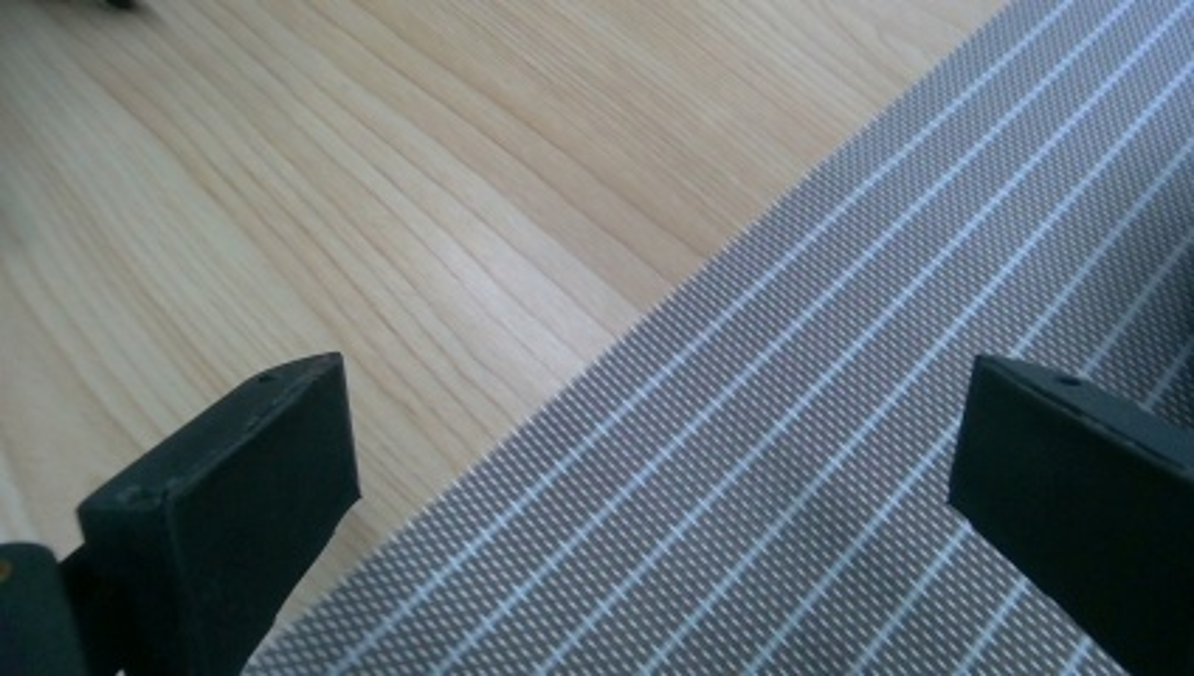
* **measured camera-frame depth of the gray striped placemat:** 12.5cm
